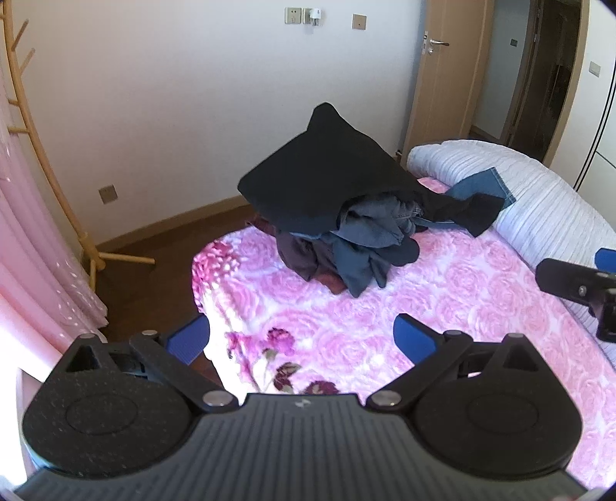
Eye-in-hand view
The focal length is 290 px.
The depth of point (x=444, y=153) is 91.5 cm.
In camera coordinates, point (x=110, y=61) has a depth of 80.7 cm.
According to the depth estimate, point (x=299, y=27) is 121.0 cm from the camera.
